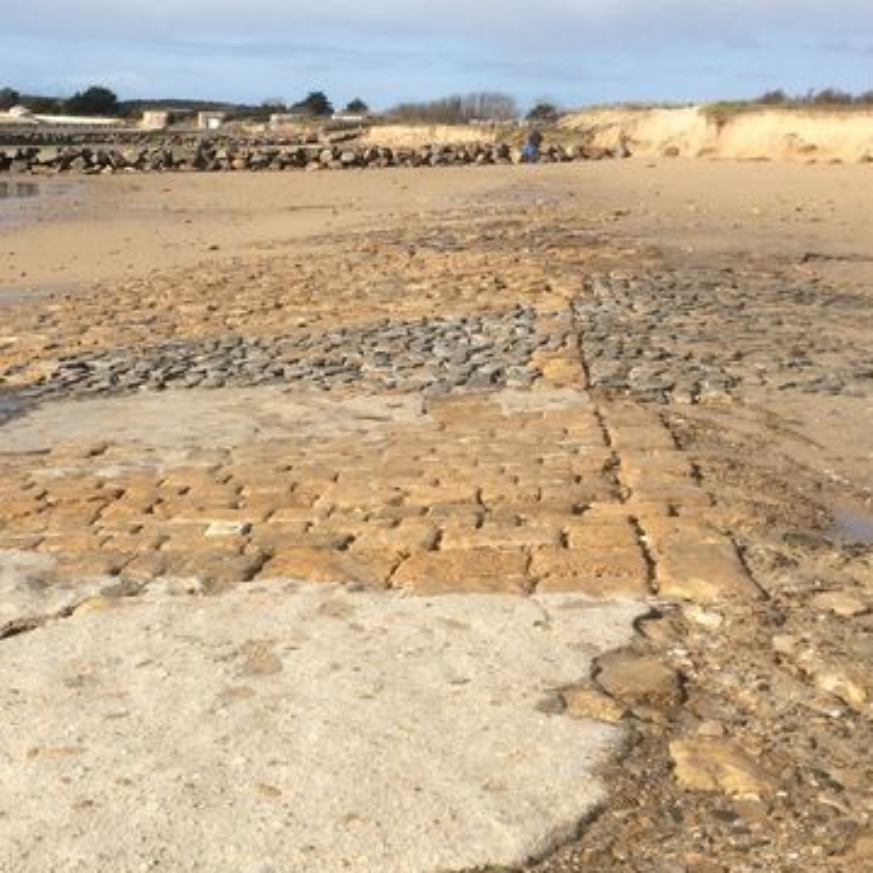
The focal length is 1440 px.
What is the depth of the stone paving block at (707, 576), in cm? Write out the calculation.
Opposite edges: (657, 588), (756, 584)
Actual size ≈ 33.2 cm
Size in pixels = sqrt((756 - 657)^2 + (588 - 584)^2) = 99 px
Distance = focal length * actual size / size in pixels = 1440 * 33.2 / 99 = 482.9 cm
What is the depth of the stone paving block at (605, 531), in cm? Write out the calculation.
Opposite edges: (565, 534), (635, 532)
Actual size ≈ 25.8 cm
Size in pixels = sqrt((635 - 565)^2 + (534 - 532)^2) = 70 px
Distance = focal length * actual size / size in pixels = 1440 * 25.8 / 70 = 530.7 cm
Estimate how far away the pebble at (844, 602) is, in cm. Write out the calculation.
Opposite edges: (813, 602), (868, 605)
Actual size ≈ 17.3 cm
Size in pixels = sqrt((868 - 813)^2 + (605 - 602)^2) = 55 px
Distance = focal length * actual size / size in pixels = 1440 * 17.3 / 55 = 452.9 cm
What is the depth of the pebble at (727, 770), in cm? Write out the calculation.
Opposite edges: (673, 771), (772, 784)
Actual size ≈ 24.7 cm
Size in pixels = sqrt((772 - 673)^2 + (784 - 771)^2) = 100 px
Distance = focal length * actual size / size in pixels = 1440 * 24.7 / 100 = 355.7 cm
